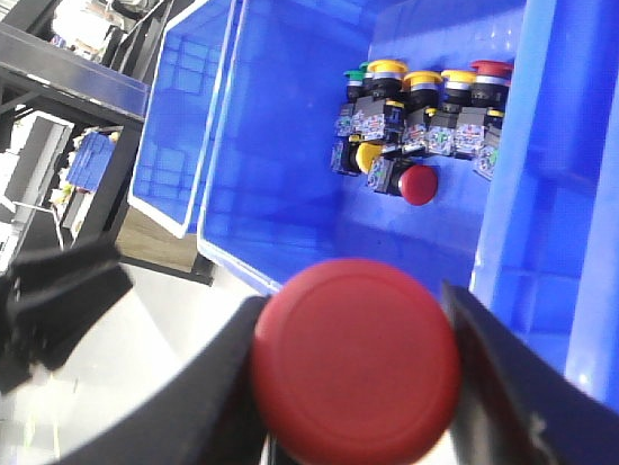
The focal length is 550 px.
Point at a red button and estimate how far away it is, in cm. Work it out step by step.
Position in the image: (356, 363)
Endpoints: (252, 361), (458, 361)
Apparent span = 458 - 252 = 206 px
True span ≈ 3.6 cm
Distance = focal length × true span / apparent span = 550 × 3.6 / 206 = 9.6 cm
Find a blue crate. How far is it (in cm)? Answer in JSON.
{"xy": [198, 42], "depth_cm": 98.8}
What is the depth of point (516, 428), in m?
0.071
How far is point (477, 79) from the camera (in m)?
0.456
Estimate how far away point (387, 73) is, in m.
0.526
